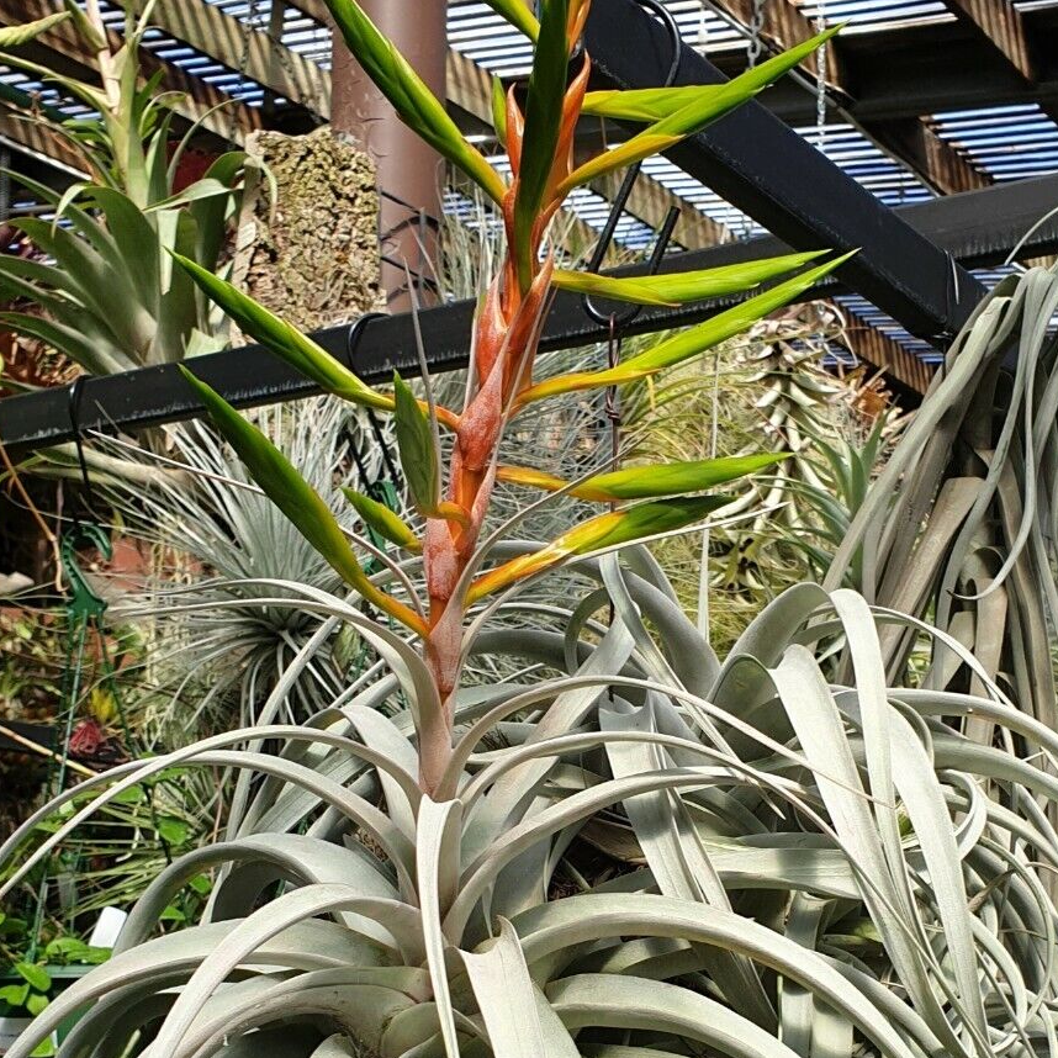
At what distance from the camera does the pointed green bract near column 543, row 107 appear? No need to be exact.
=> 4 ft.
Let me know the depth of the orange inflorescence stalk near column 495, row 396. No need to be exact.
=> 4 ft.
